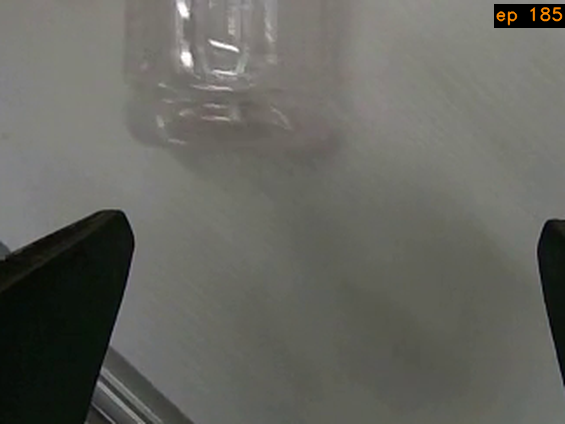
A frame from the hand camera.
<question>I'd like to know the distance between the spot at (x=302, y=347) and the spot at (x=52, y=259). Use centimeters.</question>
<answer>16.0</answer>
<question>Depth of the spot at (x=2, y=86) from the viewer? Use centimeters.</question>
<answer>27.8</answer>
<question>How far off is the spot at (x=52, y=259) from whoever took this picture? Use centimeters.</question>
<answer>12.1</answer>
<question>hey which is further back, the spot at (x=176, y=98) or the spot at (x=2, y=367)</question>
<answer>spot at (x=176, y=98)</answer>
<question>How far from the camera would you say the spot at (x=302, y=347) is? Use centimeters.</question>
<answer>26.8</answer>
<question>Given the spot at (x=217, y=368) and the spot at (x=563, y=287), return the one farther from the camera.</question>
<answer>spot at (x=217, y=368)</answer>
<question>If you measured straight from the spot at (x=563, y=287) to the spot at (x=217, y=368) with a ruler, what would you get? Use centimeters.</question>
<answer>17.7</answer>
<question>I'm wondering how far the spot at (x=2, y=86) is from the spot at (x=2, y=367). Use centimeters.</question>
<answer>19.8</answer>
